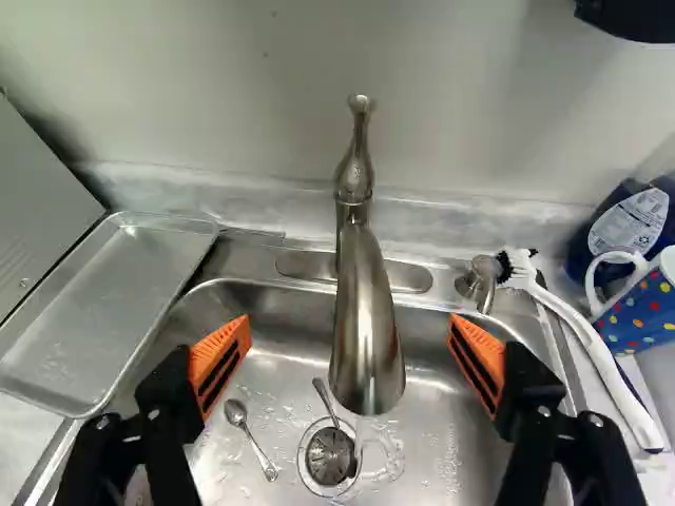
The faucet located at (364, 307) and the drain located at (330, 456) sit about 0.426 m from each other.
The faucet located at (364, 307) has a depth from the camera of 0.161 m.
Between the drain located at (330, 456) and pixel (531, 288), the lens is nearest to pixel (531, 288).
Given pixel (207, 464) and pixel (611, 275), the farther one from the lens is pixel (207, 464).
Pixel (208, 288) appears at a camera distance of 0.416 m.
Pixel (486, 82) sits 0.279 m from the camera.
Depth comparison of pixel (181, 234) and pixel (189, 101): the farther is pixel (181, 234).
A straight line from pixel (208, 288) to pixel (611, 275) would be 0.585 m long.
